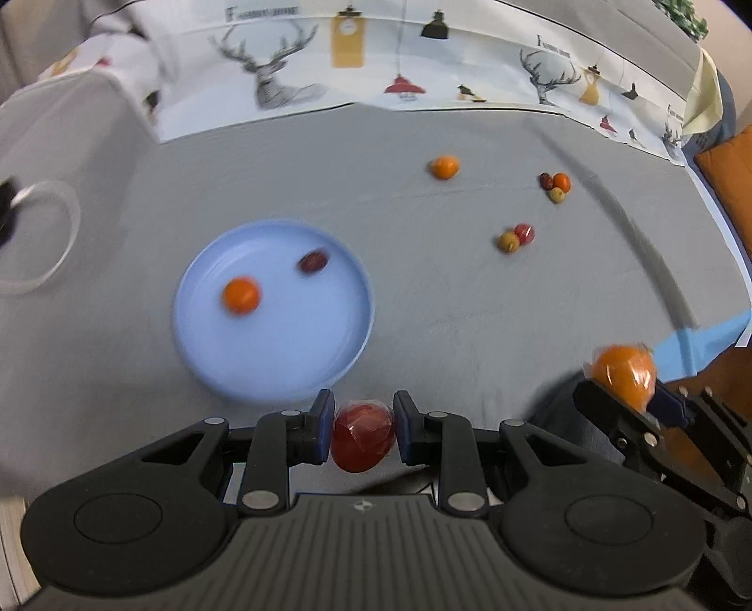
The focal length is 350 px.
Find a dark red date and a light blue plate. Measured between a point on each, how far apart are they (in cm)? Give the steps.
Dark red date: at (314, 262), depth ≈ 36.4 cm
Light blue plate: at (309, 329), depth ≈ 34.5 cm
Gap across the image ≈ 7.0 cm
Depth gap = 36.4 − 34.5 = 1.9 cm
Straight-line distance = √(gap across the image² + depth gap²) = √(7.0² + 1.9²) = 7.3 cm
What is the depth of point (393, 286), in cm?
38.7
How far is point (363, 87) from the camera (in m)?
0.540
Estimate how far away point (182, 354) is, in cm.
30.3
